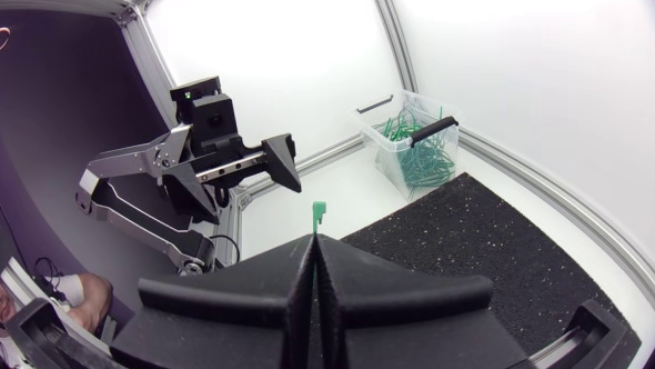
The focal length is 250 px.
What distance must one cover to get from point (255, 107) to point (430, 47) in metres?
0.56

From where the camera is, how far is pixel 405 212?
527 mm

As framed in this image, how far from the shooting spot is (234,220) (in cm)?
70.9

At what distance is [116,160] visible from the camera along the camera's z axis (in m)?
0.30

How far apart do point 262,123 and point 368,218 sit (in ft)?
1.47

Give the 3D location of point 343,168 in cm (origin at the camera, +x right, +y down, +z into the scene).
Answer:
(5.1, -5.0, 79.3)

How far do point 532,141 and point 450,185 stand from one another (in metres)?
0.23

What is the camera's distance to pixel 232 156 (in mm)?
258

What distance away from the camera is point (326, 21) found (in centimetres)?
65.3

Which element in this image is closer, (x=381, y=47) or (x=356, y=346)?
(x=356, y=346)

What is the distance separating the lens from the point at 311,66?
71.5 cm

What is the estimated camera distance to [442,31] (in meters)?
0.52

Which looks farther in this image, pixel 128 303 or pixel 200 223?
pixel 128 303

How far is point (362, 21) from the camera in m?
0.67

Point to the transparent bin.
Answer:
[401,176]

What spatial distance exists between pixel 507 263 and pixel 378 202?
0.34 m

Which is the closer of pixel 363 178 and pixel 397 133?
pixel 397 133

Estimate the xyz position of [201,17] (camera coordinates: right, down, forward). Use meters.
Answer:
(-0.367, -0.487, 0.551)
